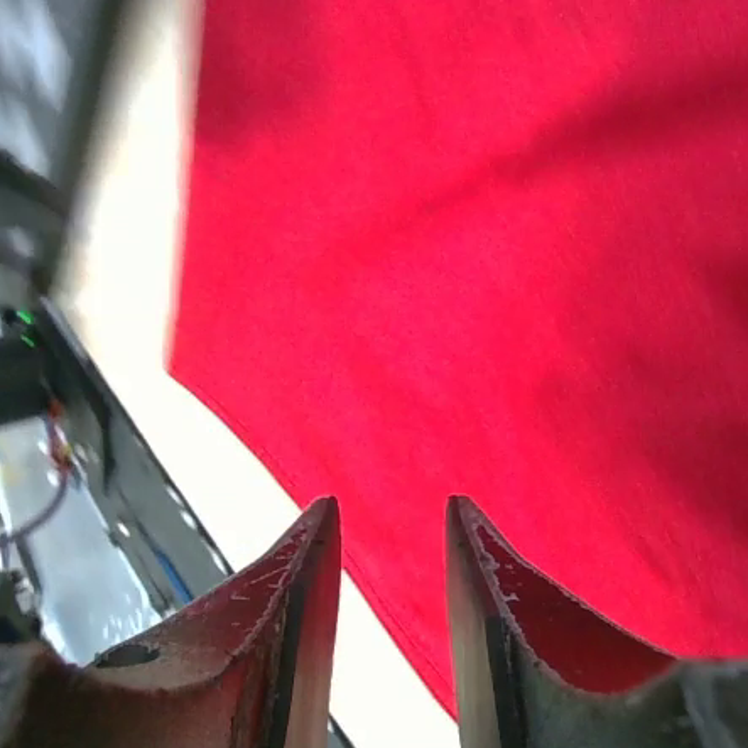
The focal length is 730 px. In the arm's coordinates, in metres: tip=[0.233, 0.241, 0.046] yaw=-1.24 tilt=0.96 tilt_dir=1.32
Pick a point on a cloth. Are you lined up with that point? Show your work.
Cloth: pixel (657, 269)
Going straight down, the gripper lands at: (523, 455)
Offset right in the image ≈ 0.030 m
Offset up in the image ≈ 0.049 m
Image right, in the arm's axes = (cos(yaw), sin(yaw)) = (cos(-1.24), sin(-1.24)) = (0.325, -0.946)
Image up, in the arm's axes = (-sin(yaw), cos(yaw)) = (0.946, 0.325)
Move = offset right × image right + offset up × image up = 0.030 × (0.325, -0.946) + 0.049 × (0.946, 0.325) = (0.056, -0.012) m
New position = tip + move = (0.233, 0.241) + (0.056, -0.012) = (0.289, 0.229) m
Distance to move = √(0.056² + (-0.012)²) = 0.057 m
Lined up (within 0.02 m)? 0.057 ≥ 0.02, so no
